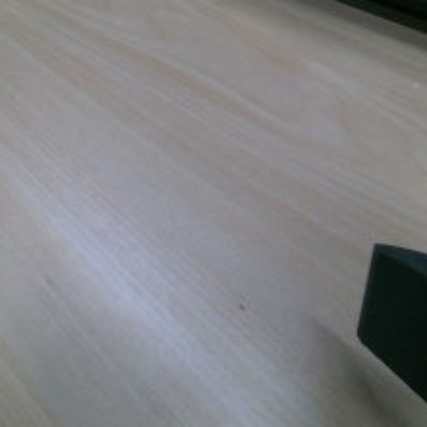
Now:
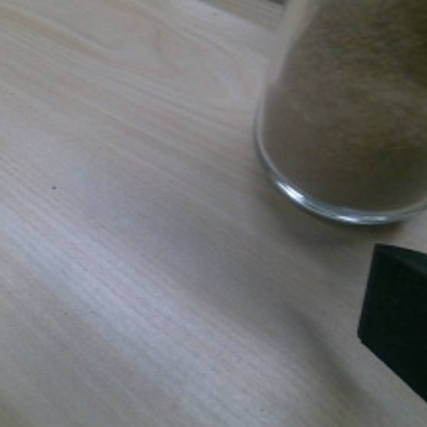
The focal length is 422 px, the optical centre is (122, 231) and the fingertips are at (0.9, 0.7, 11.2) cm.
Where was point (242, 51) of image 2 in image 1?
out of view
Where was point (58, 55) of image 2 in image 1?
[217, 123]
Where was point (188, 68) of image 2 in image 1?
[389, 156]
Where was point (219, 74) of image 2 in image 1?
out of view
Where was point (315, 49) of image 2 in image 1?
out of view
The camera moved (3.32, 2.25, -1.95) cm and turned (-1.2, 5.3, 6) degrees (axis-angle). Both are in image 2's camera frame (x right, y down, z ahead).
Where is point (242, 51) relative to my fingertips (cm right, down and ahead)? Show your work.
Same point in image 1: out of view, so can't triangulate
Depth by eye ≈ 12.8 cm
Right of the camera = (x - centre x) × depth / focal length = (242 - 122) × 12.8 / 422 = 3.6 cm
Down from the camera = (y - centre y) × depth / focal length = (51 - 231) × 12.8 / 422 = -5.5 cm
Offset = (right, down, depth) - fingertips = (3.6, -5.5, 12.8) - (0.9, 0.7, 11.2) = (2.7, -6.2, 1.6) cm
Would the fingertips close on that exact spot? no
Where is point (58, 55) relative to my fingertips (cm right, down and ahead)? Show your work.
Same point in image 1: (217, 123)
Lens distortion: small
Without the rotation = (217, 123) rotated by (1.2, -5.3, -6) degrees = (165, 108)
Parallax in x = 165 - 58 = 107 px
Pixels from centre = 165 - 122 = 43 px
Depth = (focal length × move right - pixels from centre × move ahead) / parallax = (422 × 3.32 - 43 × (-1.95)) / 107 = (1401.04 - (-83.85)) / 107 = 1484.89 / 107 = 13.9 cm
Right of the camera = (x - centre x) × depth / focal length = (58 - 122) × 13.9 / 422 = -2.1 cm
Down from the camera = (y - centre y) × depth / focal length = (55 - 231) × 13.9 / 422 = -5.8 cm
Offset = (right, down, depth) - fingertips = (-2.1, -5.8, 13.9) - (0.9, 0.7, 11.2) = (-3.0, -6.5, 2.7) cm
Would the fingertips close on that exact spot? no
